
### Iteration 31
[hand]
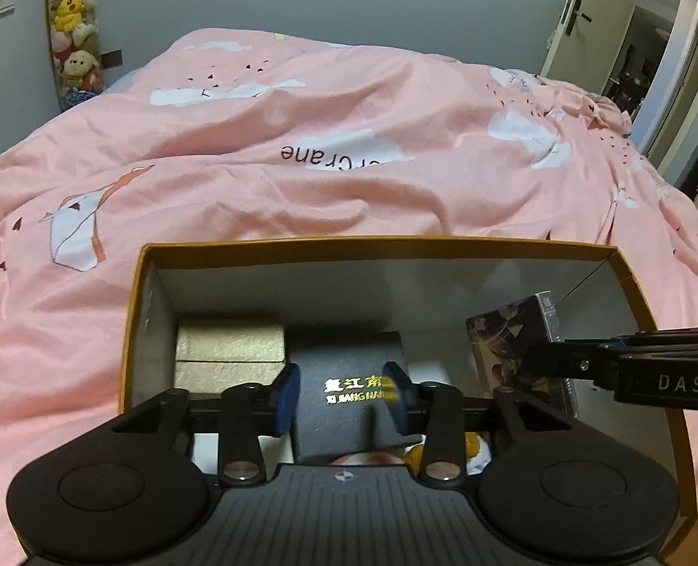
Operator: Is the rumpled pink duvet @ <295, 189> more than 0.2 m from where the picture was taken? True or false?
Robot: true
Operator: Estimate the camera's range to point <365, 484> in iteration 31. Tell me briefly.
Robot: That's 0.057 m.

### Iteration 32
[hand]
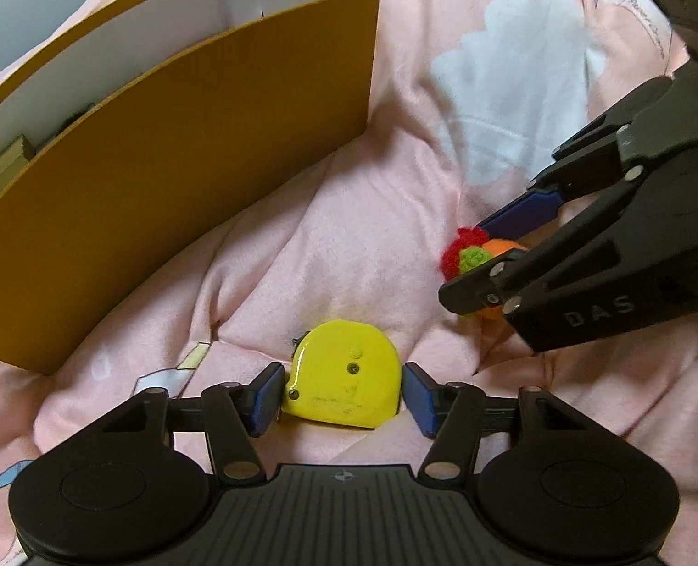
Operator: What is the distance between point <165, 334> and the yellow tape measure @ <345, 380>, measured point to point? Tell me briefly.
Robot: Best guess: 0.092 m.

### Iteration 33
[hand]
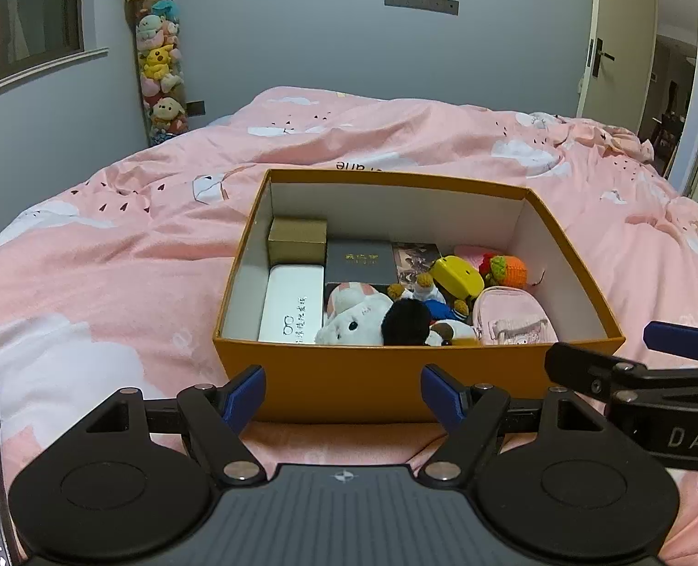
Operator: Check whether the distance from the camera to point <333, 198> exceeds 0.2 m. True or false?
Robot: true
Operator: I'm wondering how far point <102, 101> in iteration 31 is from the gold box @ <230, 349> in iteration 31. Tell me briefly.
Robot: ~0.345 m
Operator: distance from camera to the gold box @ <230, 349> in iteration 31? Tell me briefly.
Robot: Its depth is about 0.150 m.
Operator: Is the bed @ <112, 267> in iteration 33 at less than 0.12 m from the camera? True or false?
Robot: false
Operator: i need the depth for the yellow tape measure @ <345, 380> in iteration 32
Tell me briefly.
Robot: 0.134 m or so.
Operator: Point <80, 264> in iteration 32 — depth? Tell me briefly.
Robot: Depth: 0.121 m.
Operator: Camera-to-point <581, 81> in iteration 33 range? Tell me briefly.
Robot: It's 1.157 m away.
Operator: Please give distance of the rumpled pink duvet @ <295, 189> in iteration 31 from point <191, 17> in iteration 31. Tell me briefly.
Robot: About 1.395 m.
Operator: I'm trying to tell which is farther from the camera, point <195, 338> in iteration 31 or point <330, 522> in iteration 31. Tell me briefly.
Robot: The more distant is point <195, 338> in iteration 31.
